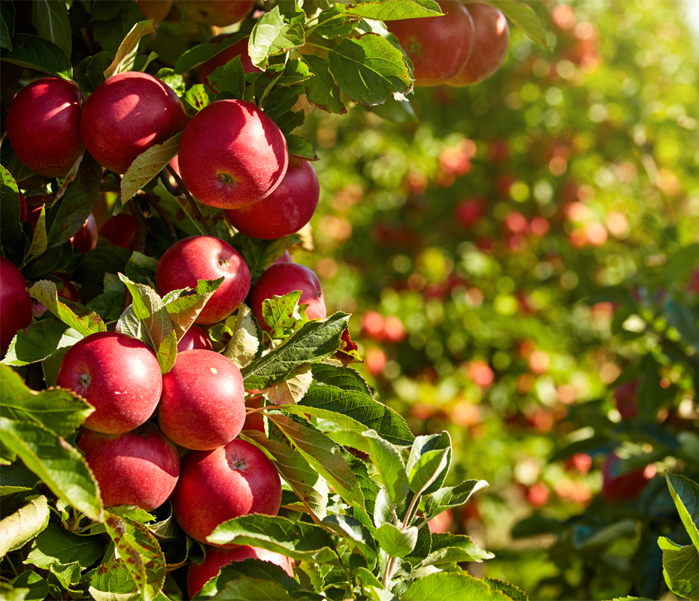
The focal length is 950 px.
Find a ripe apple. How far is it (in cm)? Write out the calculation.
Position in the image: (225, 487)
Opposite edges: (173, 510), (273, 465)
Size in pixels = √((273 − 173)² + (510 − 465)²) = 110 px
Actual size ≈ 7.2 cm
Distance = focal length × actual size / size in pixels = 950 × 7.2 / 110 = 62.2 cm
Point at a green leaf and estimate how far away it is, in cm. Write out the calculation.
Position in the image: (353, 413)
Opposite edges: (282, 407), (412, 434)
Size in pixels = √((412 − 282)² + (434 − 407)²) = 133 px
Actual size ≈ 9.2 cm
Distance = focal length × actual size / size in pixels = 950 × 9.2 / 133 = 65.7 cm
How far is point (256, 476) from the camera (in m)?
0.634
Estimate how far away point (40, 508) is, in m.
0.587
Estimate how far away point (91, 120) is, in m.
0.658
